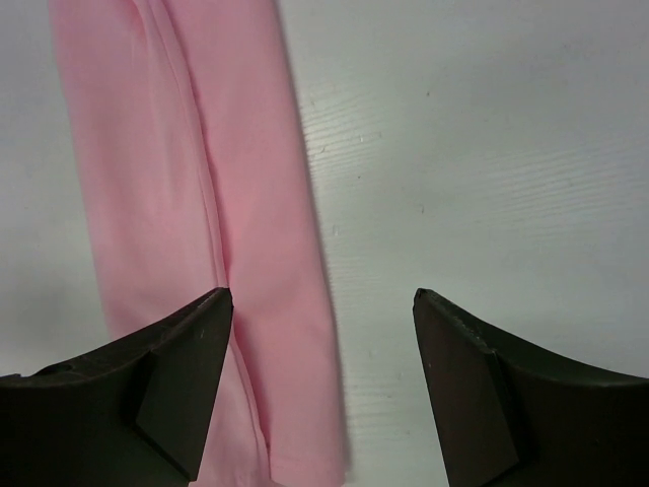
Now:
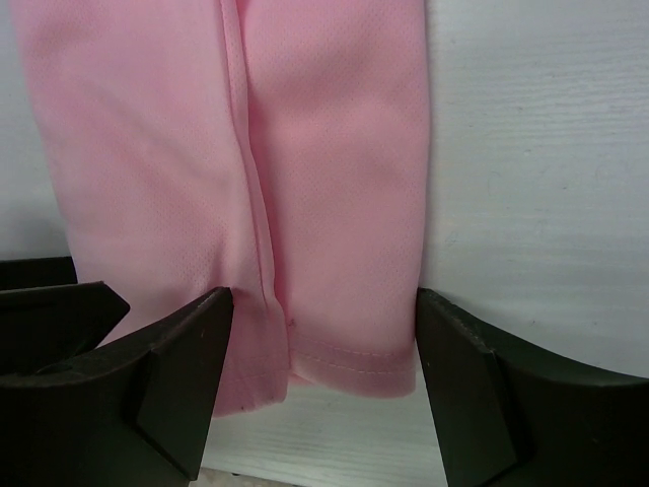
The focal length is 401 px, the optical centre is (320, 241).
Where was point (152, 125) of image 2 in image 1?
hidden
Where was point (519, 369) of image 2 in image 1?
on the gripper
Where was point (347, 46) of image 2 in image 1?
[283, 286]
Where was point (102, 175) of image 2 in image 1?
hidden
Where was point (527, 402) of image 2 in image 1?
on the gripper
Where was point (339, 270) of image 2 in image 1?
[292, 410]
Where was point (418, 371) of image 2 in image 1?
[348, 471]
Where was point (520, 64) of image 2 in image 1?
[373, 291]
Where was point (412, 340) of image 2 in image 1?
[339, 451]
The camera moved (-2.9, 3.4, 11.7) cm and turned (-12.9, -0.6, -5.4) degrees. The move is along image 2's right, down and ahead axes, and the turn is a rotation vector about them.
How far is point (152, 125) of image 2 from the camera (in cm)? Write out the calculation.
Match in image 1: hidden, so can't triangulate
Depth by eye ≈ 15.5 cm
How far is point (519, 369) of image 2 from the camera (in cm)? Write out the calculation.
Match in image 1: it moves with the camera, so can't triangulate
Depth by eye ≈ 7.2 cm
